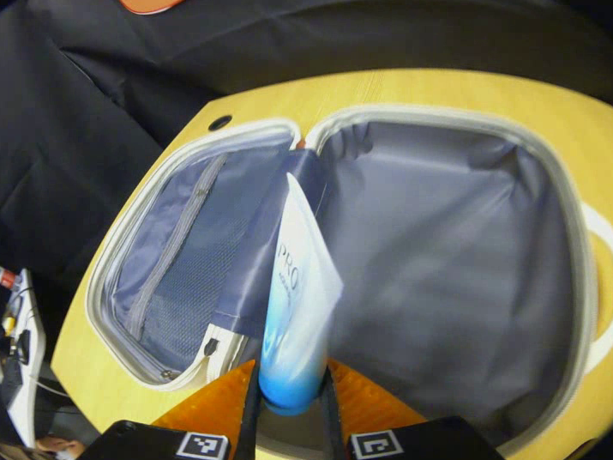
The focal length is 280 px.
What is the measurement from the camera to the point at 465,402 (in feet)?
0.396

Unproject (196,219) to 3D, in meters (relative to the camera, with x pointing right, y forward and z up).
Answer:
(-0.109, 0.257, 0.013)

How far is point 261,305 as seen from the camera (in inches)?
6.37

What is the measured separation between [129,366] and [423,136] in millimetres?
329

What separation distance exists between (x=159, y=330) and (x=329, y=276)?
0.598 ft

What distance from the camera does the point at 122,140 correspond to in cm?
60.7

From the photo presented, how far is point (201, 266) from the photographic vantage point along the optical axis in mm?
219

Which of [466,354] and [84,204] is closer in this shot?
[466,354]

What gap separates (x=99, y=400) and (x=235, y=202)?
350mm

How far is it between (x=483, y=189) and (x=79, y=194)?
0.914 meters

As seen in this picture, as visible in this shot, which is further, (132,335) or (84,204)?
(84,204)

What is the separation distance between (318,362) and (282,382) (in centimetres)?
1.9

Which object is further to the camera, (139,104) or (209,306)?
(139,104)

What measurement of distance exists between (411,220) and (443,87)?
0.979 feet

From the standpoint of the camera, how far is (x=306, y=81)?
465 mm

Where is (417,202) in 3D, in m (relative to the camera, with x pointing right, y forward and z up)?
(0.097, 0.222, 0.028)

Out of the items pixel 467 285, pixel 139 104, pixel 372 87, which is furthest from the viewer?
pixel 139 104

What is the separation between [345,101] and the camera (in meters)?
0.374

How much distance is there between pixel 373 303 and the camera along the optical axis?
18.6 cm

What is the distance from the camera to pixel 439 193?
22.1 cm

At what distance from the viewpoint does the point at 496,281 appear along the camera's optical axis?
162 mm

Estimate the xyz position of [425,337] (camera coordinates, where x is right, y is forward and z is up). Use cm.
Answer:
(8.2, 15.9, -8.1)

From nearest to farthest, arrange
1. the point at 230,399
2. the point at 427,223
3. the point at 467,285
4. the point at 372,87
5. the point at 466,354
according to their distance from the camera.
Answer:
the point at 230,399 → the point at 466,354 → the point at 467,285 → the point at 427,223 → the point at 372,87
